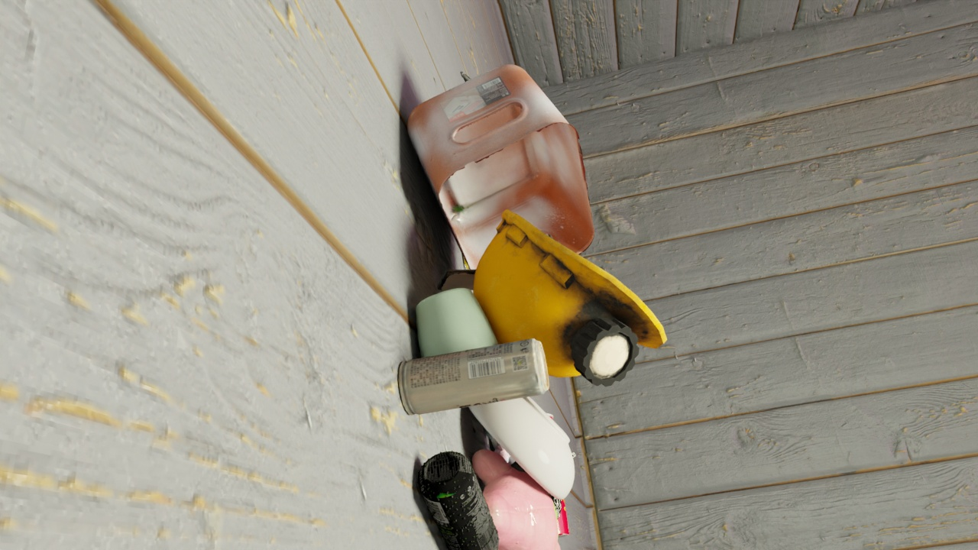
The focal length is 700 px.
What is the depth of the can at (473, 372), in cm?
66.6
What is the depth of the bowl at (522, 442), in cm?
92.4
